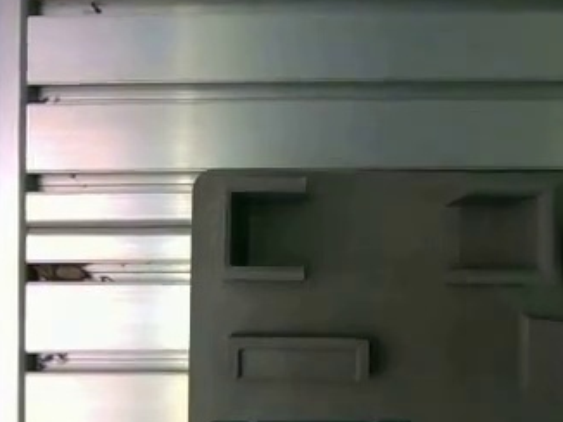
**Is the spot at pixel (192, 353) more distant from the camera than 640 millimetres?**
no

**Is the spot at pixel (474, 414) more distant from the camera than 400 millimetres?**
no

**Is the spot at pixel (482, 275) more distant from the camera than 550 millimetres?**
no

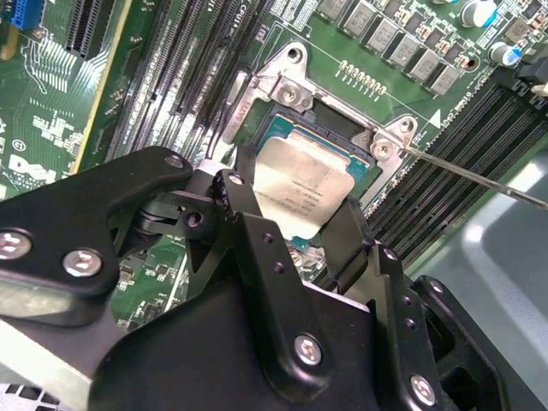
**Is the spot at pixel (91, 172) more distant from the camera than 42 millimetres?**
yes

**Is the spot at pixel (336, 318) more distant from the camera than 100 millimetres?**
no

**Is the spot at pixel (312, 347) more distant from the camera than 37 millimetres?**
yes

